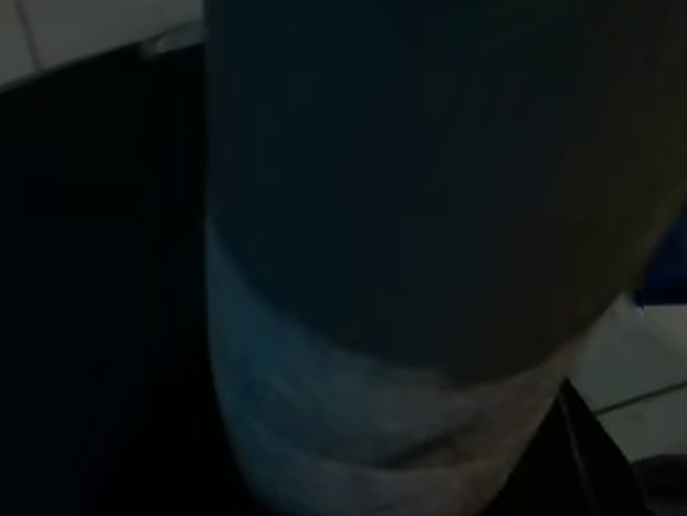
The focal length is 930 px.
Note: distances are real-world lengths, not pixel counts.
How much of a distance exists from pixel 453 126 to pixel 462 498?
0.097ft

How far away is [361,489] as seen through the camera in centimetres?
6.7

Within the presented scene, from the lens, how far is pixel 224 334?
0.223 feet

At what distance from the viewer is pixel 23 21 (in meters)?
0.641

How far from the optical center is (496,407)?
64 mm

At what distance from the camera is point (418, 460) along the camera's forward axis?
2.56 inches

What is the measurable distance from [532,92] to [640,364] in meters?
0.597

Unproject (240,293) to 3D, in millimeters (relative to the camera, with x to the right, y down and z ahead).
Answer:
(-7, 2, 63)

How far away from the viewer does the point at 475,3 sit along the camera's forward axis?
0.162 ft

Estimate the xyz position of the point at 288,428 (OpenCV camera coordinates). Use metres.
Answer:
(-0.004, 0.012, 0.065)

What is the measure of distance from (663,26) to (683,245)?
0.592m

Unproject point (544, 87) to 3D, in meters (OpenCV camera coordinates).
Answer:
(0.011, -0.010, 0.052)

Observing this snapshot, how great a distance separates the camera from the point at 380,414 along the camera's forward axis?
0.062 m

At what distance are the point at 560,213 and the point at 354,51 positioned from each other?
1.7 centimetres

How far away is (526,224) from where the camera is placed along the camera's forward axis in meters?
0.058

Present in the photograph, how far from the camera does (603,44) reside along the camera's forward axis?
0.050 m
